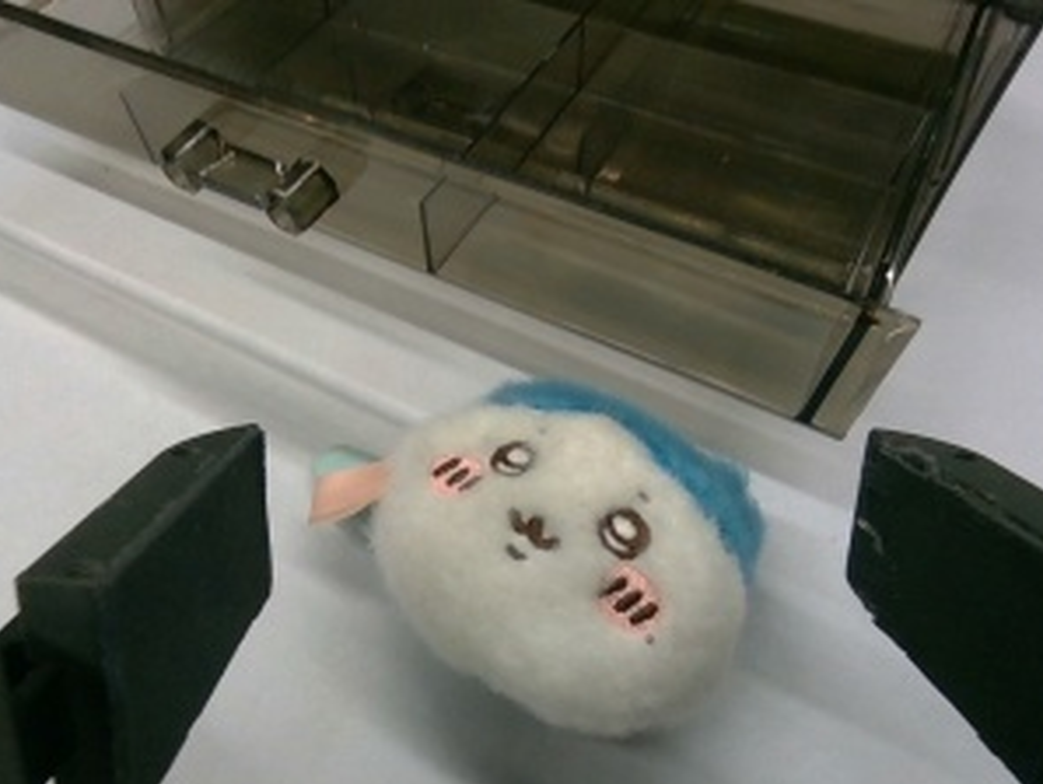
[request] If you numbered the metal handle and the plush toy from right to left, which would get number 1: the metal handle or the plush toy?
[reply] the plush toy
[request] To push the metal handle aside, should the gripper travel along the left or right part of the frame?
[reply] left
